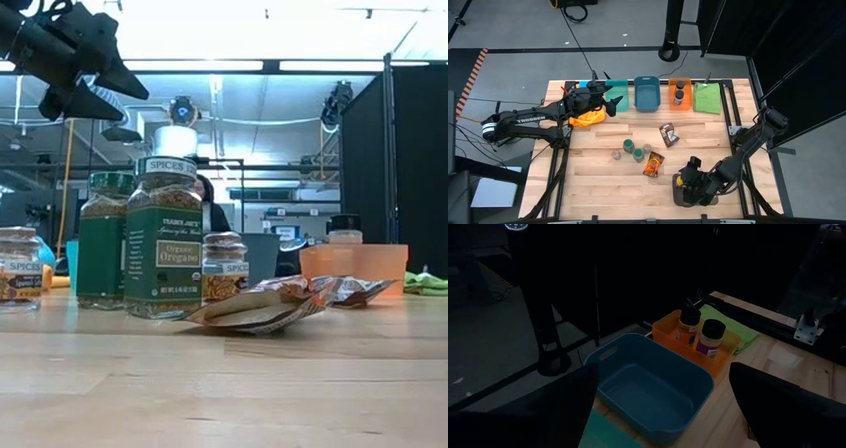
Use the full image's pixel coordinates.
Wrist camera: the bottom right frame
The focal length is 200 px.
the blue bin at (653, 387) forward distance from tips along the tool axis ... 262 mm.
